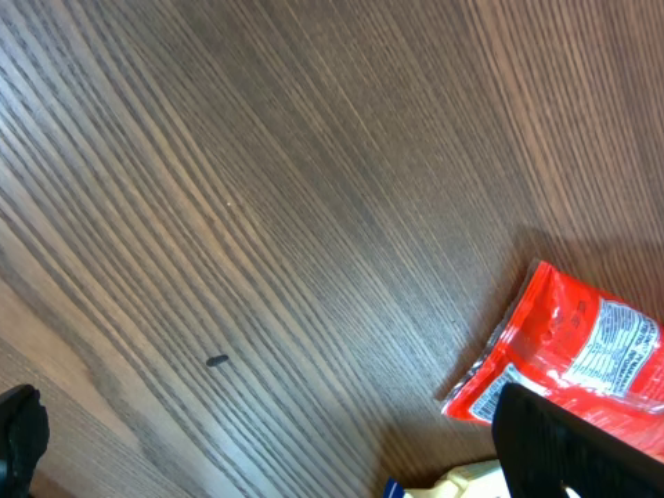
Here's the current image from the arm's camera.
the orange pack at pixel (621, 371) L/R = right
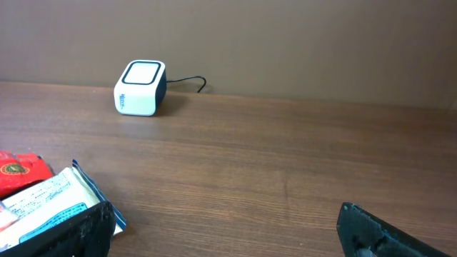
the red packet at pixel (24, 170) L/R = left
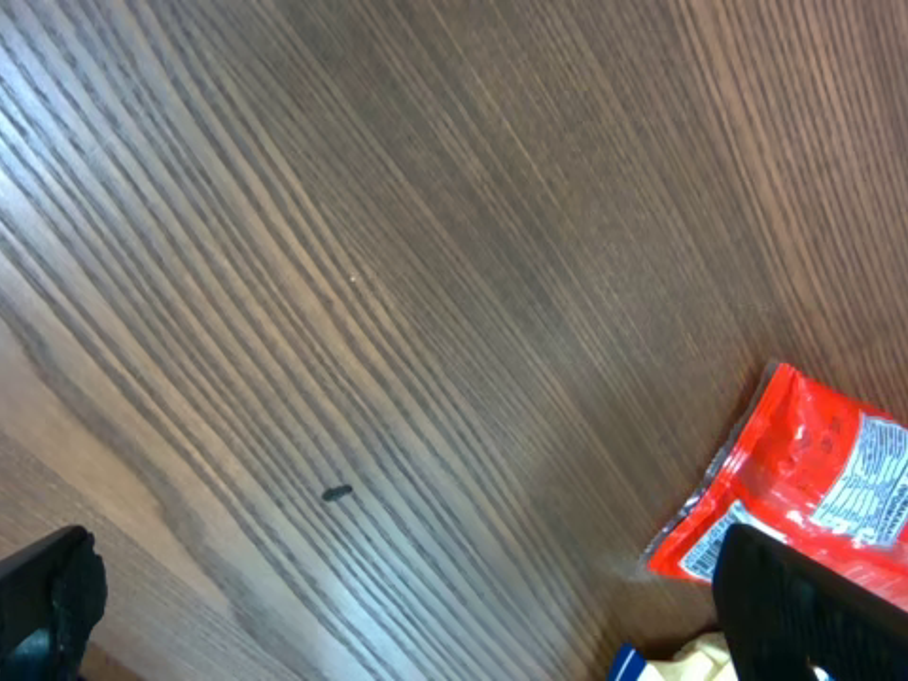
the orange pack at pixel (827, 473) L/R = right
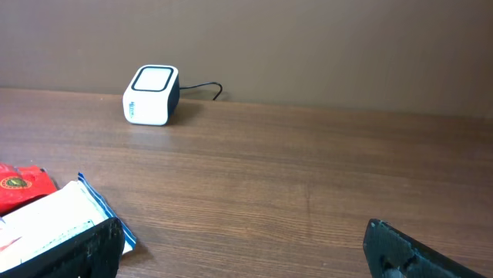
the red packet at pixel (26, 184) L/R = left
